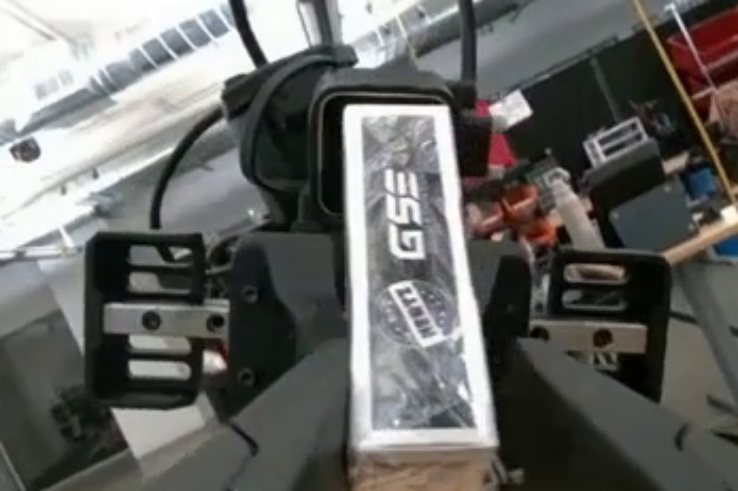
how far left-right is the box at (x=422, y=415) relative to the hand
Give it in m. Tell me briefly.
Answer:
0.003 m left.
